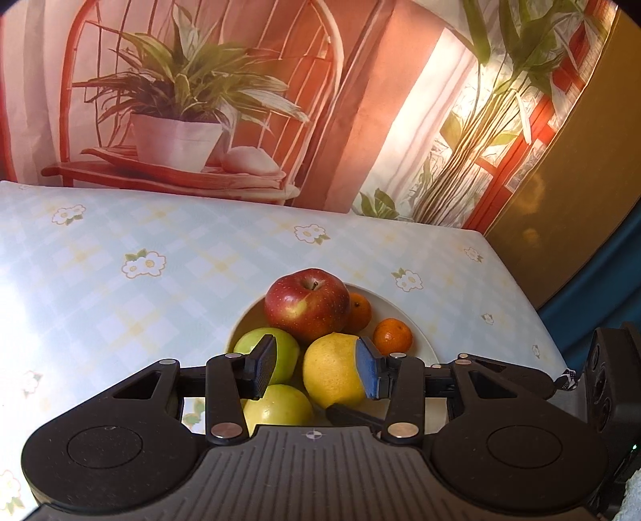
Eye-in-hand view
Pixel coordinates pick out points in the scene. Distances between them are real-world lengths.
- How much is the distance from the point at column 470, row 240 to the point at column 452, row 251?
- 91 mm
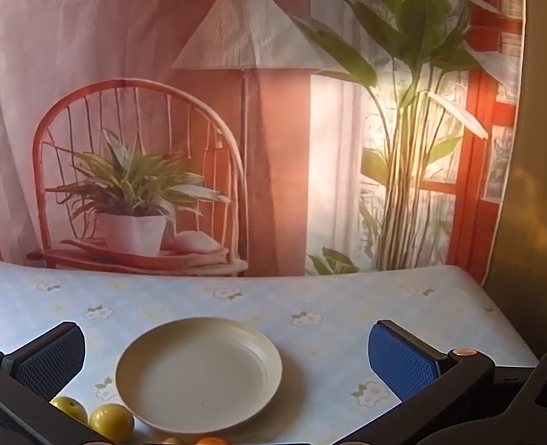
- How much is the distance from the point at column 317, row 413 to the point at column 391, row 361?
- 393 mm
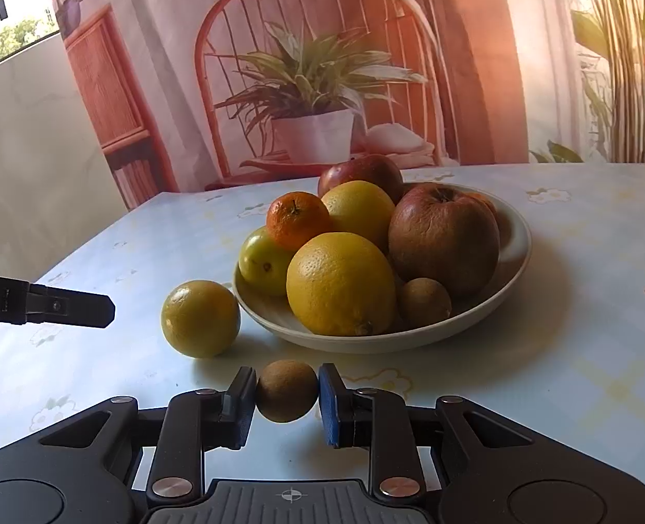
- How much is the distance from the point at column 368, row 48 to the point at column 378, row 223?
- 388 mm
